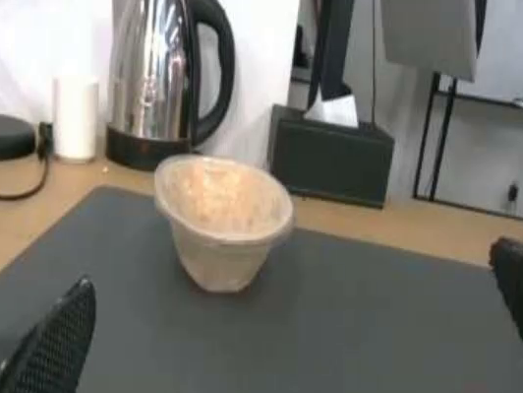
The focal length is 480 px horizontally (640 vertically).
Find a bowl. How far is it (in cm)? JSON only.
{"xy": [226, 208], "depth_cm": 57.9}
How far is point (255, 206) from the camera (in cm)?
57.0
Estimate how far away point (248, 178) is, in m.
0.593
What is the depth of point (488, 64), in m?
2.658
